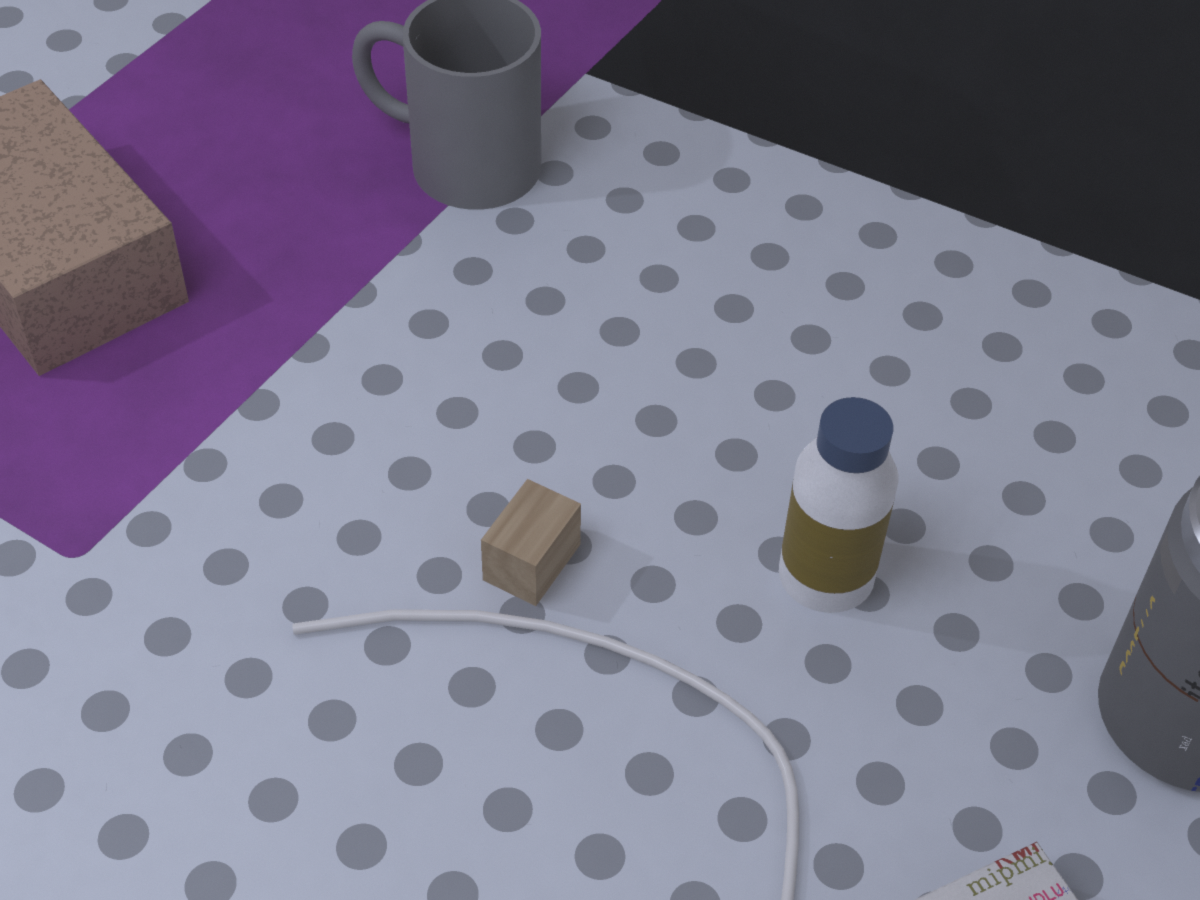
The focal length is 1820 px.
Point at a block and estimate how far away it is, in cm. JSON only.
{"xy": [531, 542], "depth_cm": 79.3}
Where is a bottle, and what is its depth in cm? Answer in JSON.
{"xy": [840, 508], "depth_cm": 75.3}
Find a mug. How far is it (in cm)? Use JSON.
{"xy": [460, 112], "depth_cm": 91.8}
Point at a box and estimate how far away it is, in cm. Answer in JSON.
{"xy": [74, 237], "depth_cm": 86.9}
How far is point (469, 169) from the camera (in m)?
0.947
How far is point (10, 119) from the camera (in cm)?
92.2
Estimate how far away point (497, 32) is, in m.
0.958
